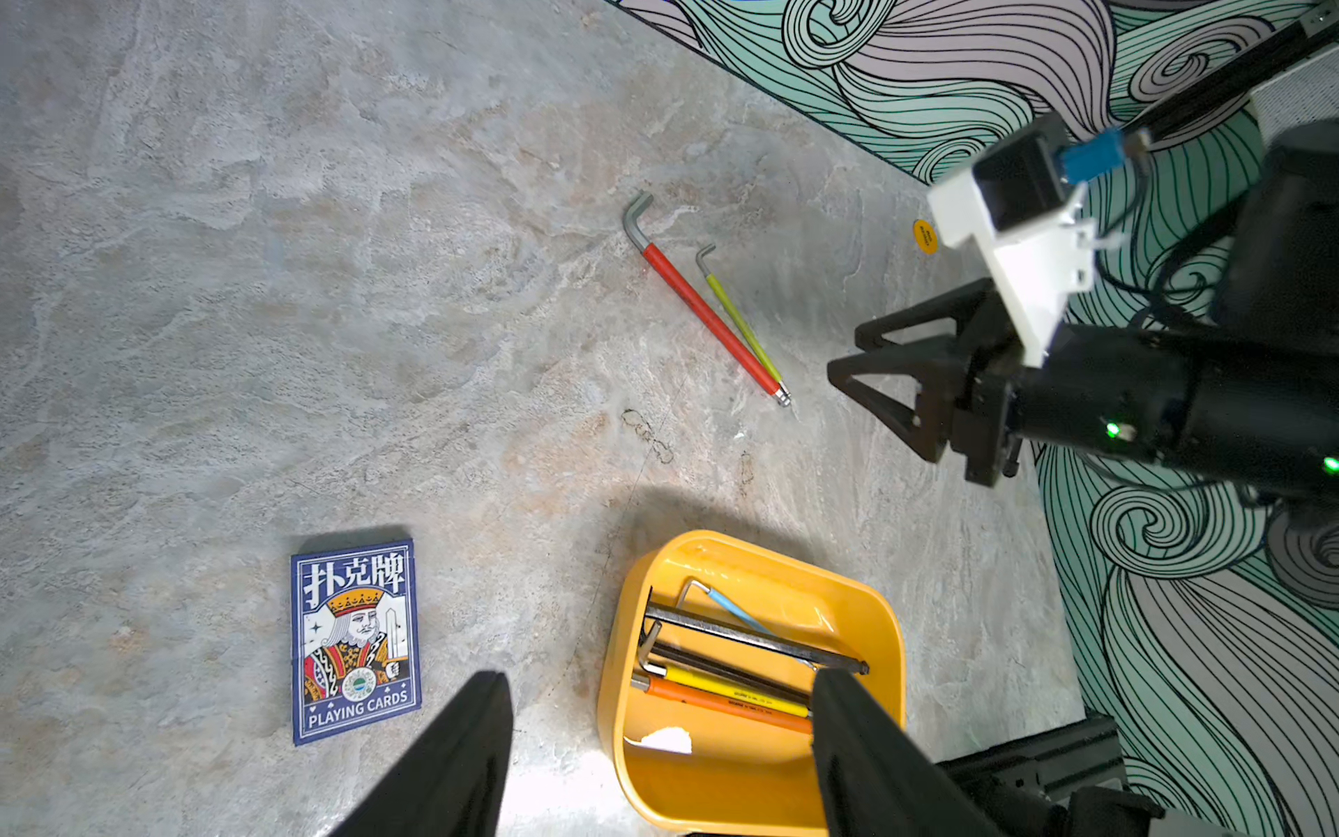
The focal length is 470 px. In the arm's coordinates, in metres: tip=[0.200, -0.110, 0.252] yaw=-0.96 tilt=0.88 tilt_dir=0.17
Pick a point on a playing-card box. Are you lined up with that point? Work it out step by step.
Playing-card box: pixel (355, 641)
Going straight down, the gripper lands at: (486, 616)
Offset right in the picture ≈ -0.072 m
Offset up in the picture ≈ -0.008 m
Picture right, in the arm's axes = (cos(yaw), sin(yaw)) = (cos(-0.96), sin(-0.96)) = (0.574, -0.819)
Picture up, in the arm's axes = (-sin(yaw), cos(yaw)) = (0.819, 0.574)
Move = offset right × picture right + offset up × picture up = -0.072 × (0.574, -0.819) + (-0.008) × (0.819, 0.574) = (-0.048, 0.054) m
Target = tip + move = (0.200, -0.110) + (-0.048, 0.054) = (0.152, -0.056) m
Length of the move = √((-0.048)² + 0.054²) = 0.072 m
Lined up (within 0.02 m)? 0.072 ≥ 0.02, so no
